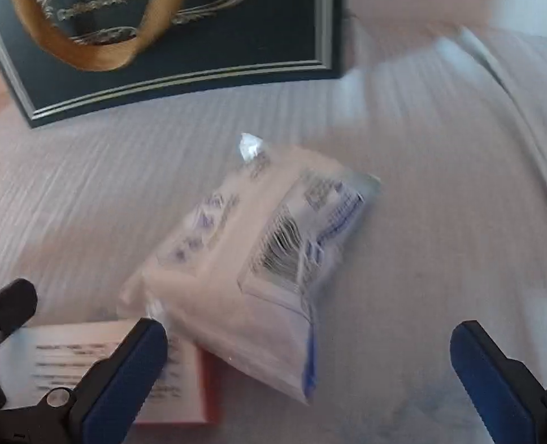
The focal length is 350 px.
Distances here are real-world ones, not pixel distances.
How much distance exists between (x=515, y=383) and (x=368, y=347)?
0.068 meters

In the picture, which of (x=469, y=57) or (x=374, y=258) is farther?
(x=469, y=57)

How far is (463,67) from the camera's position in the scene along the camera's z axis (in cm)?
23.9

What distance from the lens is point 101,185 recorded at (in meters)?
0.200

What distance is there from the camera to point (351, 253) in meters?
0.153

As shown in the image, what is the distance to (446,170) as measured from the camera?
17.6cm

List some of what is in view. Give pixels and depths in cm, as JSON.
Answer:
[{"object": "pouch", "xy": [260, 265], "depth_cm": 12.4}]

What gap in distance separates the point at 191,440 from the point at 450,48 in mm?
346

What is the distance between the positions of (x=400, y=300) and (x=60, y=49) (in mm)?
267

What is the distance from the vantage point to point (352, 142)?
19.7 centimetres

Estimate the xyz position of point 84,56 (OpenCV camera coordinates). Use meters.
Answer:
(-0.140, -0.117, 0.205)

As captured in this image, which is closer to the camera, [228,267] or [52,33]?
[228,267]

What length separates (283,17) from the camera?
0.663ft

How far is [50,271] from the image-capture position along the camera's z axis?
165mm

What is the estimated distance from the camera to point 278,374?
0.107m

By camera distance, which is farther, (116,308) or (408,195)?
(408,195)

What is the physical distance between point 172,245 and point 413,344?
0.105m

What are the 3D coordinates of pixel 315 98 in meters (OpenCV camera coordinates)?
(0.027, -0.085, 0.227)
